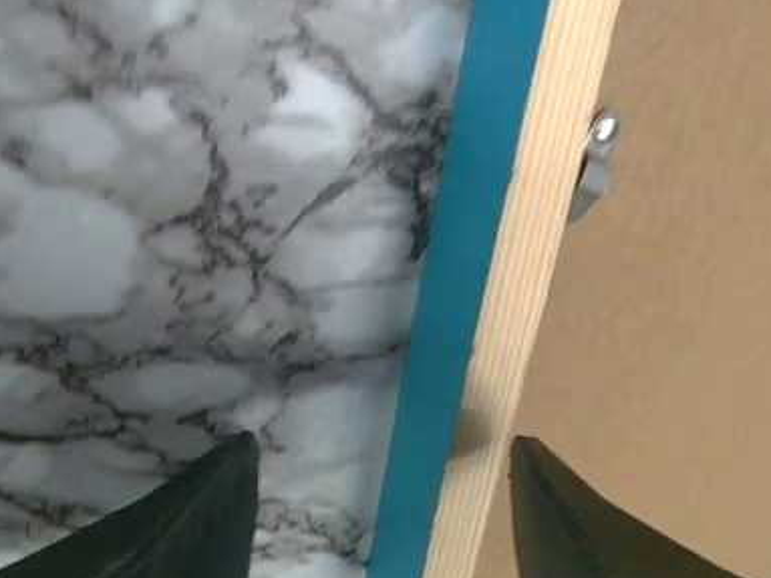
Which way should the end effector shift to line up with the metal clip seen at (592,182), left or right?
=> Right
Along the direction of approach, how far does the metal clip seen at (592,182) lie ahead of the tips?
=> About 0.040 m
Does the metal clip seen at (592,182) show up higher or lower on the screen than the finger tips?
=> Higher
